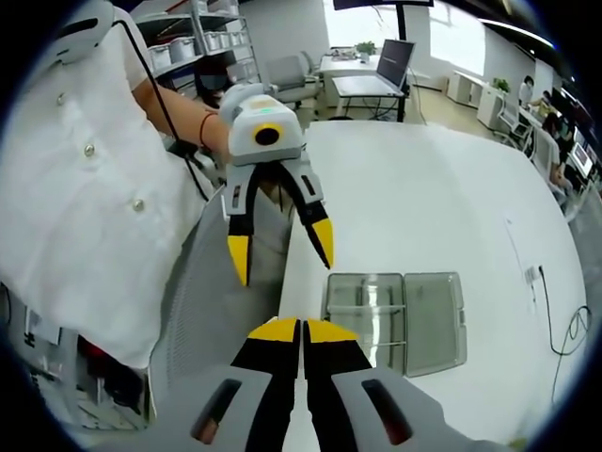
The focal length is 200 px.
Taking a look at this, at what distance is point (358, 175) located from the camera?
48.2 cm

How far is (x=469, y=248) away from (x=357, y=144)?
442 millimetres

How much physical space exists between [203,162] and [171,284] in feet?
3.363

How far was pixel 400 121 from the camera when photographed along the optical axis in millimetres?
818

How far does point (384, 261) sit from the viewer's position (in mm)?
341

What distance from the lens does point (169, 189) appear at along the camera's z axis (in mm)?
192

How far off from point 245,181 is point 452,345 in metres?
0.380

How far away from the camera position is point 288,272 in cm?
35.8

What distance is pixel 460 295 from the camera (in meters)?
0.245

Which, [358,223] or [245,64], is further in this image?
[245,64]

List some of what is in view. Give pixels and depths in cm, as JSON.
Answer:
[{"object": "open plastic box", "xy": [395, 319], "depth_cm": 27.1}]

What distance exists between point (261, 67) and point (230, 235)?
3.509 m

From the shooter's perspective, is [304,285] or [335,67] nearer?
[304,285]

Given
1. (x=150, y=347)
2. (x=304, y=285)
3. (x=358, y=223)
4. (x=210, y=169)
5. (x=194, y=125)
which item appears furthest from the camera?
(x=210, y=169)

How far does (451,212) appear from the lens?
37.4 cm

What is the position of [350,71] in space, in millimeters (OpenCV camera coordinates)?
(501, -1643, 1529)

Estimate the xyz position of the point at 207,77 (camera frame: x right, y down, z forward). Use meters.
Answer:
(-0.602, -0.969, 0.881)

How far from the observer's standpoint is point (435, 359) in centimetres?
20.2
